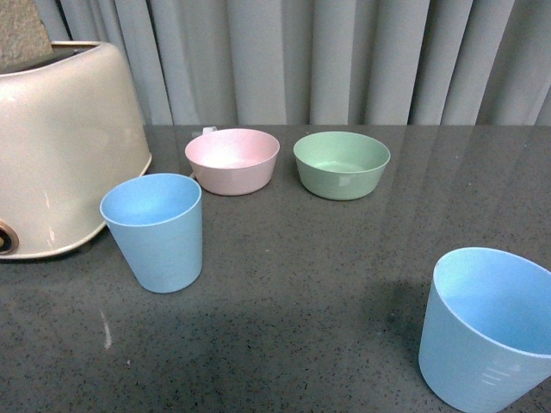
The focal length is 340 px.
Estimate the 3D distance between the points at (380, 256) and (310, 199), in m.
0.120
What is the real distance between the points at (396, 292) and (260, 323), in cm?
12.2
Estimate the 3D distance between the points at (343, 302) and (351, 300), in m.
0.007
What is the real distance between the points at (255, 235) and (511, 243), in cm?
26.8
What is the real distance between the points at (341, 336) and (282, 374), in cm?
5.4
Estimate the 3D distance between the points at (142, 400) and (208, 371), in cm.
4.4
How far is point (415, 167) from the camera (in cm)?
49.0
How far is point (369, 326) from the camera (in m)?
0.264
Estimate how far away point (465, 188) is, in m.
0.439
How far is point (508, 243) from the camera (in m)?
0.348
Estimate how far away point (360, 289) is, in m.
0.297
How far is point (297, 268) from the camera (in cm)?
31.8
